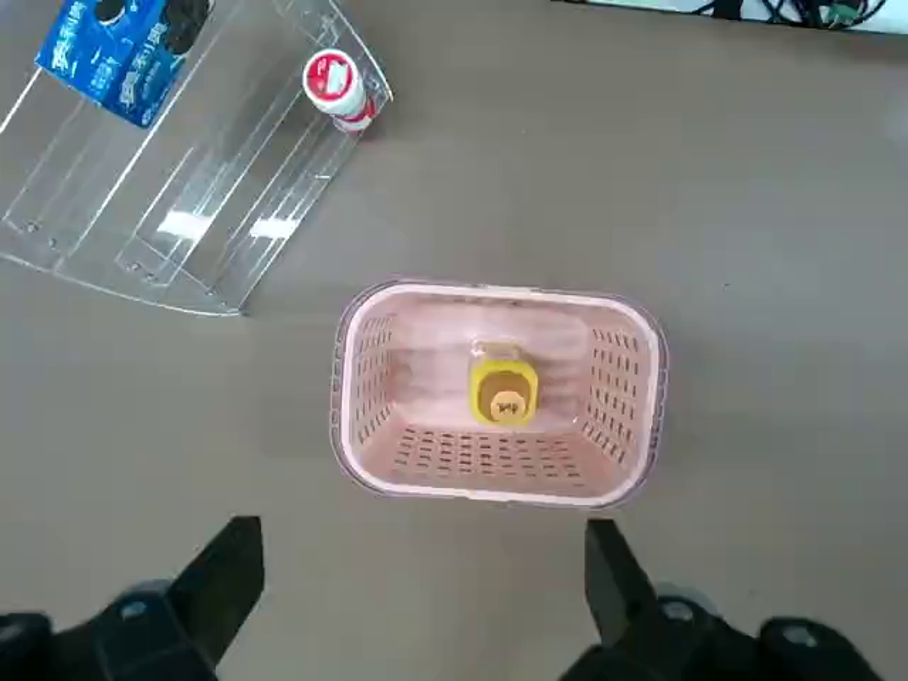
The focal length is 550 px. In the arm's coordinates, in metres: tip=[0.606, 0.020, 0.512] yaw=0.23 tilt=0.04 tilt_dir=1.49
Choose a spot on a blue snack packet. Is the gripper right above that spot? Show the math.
Blue snack packet: pixel (118, 50)
Spot straight below the gripper: (451, 354)
Offset right in the picture ≈ -0.230 m
Offset up in the picture ≈ 0.243 m
Picture right, in the arm's axes = (cos(yaw), sin(yaw)) = (cos(0.23), sin(0.23)) = (0.974, 0.228)
Picture up, in the arm's axes = (-sin(yaw), cos(yaw)) = (-0.228, 0.974)
Move = offset right × picture right + offset up × picture up = -0.230 × (0.974, 0.228) + 0.243 × (-0.228, 0.974) = (-0.279, 0.184) m
New position = tip + move = (0.606, 0.020) + (-0.279, 0.184) = (0.327, 0.204) m
Length of the move = √((-0.279)² + 0.184²) = 0.334 m
Lined up (within 0.02 m)? 0.334 ≥ 0.02, so no
